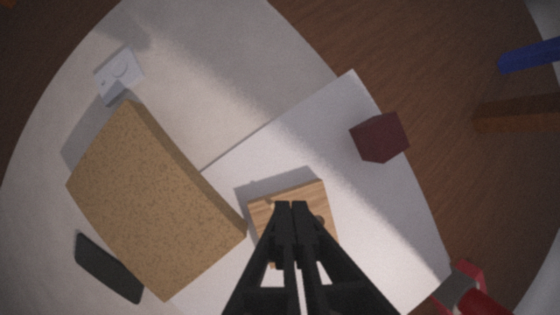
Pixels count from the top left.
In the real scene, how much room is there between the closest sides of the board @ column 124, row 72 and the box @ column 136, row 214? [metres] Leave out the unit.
0.033
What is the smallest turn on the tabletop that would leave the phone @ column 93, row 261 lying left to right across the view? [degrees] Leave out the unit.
27
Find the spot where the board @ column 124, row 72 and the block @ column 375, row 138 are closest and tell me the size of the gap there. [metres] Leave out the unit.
0.276
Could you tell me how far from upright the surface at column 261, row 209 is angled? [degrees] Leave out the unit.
90
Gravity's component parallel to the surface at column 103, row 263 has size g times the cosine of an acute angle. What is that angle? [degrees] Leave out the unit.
90
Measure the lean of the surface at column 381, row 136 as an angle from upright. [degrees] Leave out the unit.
90
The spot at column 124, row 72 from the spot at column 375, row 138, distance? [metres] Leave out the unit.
0.326
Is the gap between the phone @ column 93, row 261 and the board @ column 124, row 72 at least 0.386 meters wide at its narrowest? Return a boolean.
false
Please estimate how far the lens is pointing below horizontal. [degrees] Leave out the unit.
84
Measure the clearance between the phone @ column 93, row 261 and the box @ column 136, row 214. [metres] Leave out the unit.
0.033
